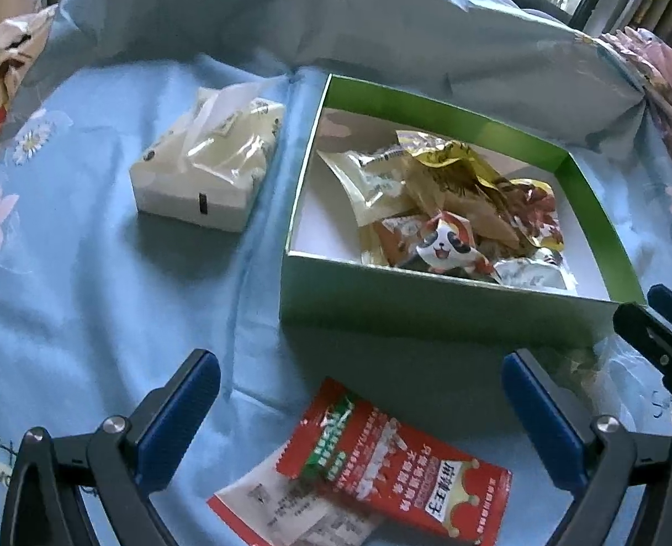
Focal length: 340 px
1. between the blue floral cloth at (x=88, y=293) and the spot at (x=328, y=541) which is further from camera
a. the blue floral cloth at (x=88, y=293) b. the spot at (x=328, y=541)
a
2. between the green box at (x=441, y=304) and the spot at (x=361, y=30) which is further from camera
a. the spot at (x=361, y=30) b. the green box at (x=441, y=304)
a
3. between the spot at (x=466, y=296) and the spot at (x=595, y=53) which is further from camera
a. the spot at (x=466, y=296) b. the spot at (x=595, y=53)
b
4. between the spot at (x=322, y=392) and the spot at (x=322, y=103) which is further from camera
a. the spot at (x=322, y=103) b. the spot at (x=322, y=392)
a
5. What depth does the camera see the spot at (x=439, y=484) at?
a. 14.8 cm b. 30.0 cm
a
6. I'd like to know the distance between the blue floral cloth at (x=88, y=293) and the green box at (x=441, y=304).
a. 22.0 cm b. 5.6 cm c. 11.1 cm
a
